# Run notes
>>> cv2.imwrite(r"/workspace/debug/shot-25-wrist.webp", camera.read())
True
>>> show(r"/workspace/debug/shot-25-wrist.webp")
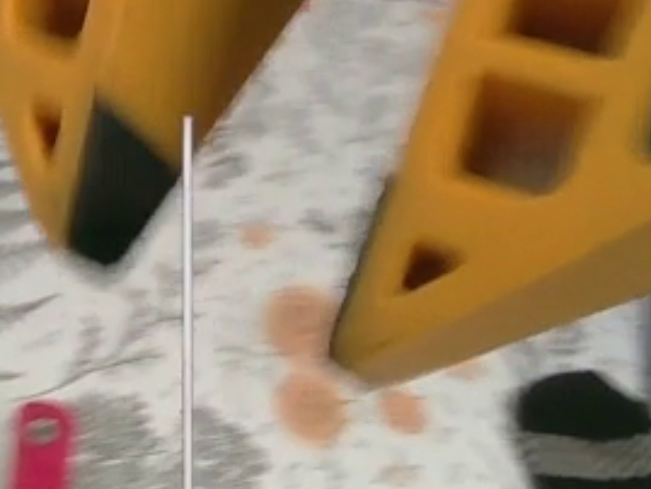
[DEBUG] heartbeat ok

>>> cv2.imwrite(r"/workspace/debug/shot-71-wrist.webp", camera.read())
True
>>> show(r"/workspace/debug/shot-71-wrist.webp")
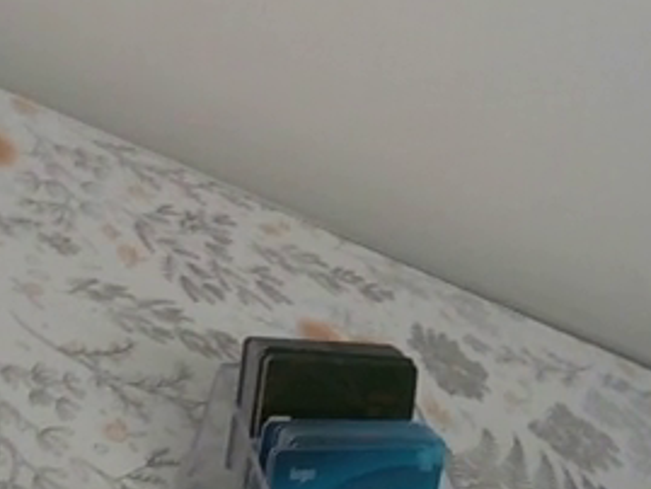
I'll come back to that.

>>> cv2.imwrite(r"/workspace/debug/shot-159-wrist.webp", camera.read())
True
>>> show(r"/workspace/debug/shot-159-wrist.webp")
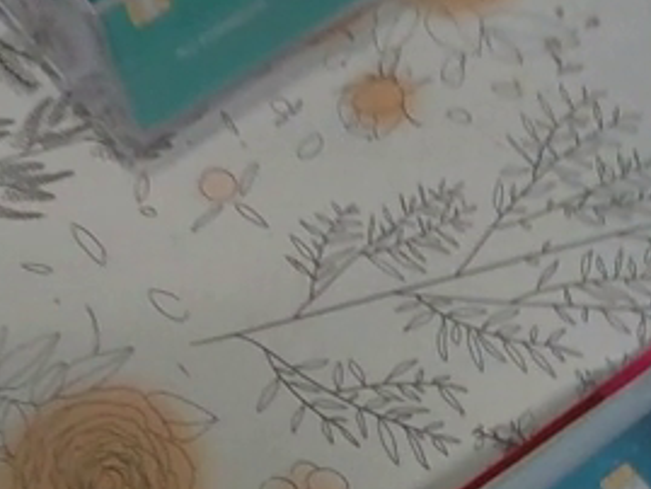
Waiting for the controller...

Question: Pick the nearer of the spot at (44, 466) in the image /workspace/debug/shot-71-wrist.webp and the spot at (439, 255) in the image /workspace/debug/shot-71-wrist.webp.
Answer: spot at (44, 466) in the image /workspace/debug/shot-71-wrist.webp

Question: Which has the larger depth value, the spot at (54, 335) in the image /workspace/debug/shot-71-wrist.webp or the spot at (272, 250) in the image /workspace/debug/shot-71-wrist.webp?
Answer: spot at (272, 250) in the image /workspace/debug/shot-71-wrist.webp

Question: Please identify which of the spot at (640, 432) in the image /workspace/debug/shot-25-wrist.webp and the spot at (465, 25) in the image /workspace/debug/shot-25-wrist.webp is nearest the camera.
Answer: spot at (465, 25) in the image /workspace/debug/shot-25-wrist.webp

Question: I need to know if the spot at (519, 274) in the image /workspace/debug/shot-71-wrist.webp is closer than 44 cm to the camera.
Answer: no

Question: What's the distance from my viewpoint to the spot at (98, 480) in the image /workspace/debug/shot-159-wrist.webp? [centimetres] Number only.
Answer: 20.2

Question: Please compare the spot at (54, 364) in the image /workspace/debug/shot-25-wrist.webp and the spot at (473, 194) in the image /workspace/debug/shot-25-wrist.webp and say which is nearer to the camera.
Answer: spot at (473, 194) in the image /workspace/debug/shot-25-wrist.webp

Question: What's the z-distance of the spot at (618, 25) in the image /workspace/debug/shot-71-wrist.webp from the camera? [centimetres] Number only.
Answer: 67.7

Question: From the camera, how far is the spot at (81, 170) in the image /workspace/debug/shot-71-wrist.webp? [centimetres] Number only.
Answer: 55.7

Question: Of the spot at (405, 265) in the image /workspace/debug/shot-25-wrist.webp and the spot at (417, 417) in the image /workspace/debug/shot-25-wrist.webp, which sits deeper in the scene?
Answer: spot at (417, 417) in the image /workspace/debug/shot-25-wrist.webp

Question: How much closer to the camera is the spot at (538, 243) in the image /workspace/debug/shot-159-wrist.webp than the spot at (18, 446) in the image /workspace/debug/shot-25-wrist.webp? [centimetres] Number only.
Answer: 10.9

